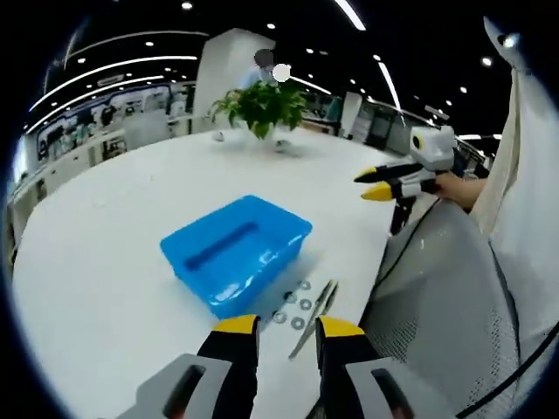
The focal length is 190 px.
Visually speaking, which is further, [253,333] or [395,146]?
[395,146]

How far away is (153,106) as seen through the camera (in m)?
2.09

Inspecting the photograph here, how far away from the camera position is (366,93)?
12.105 feet

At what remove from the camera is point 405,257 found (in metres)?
0.28

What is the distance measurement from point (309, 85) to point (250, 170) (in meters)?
5.05

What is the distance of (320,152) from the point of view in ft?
2.83

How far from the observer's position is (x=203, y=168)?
0.50 meters

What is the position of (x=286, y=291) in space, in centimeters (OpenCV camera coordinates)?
(-0.4, 8.2, 22.2)

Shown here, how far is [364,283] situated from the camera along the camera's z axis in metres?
0.25

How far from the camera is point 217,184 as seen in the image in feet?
1.38

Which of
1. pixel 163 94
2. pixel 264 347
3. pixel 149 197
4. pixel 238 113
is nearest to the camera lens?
pixel 264 347

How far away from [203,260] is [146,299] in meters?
0.10

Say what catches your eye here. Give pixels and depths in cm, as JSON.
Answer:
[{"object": "metal tweezers", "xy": [319, 305], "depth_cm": 21.1}]

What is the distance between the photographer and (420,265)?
233mm

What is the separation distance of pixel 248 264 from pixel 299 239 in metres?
0.08

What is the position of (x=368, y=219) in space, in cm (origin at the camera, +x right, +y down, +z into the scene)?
(18.2, -1.6, 40.2)

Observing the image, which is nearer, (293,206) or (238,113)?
(293,206)

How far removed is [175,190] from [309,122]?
2087 millimetres
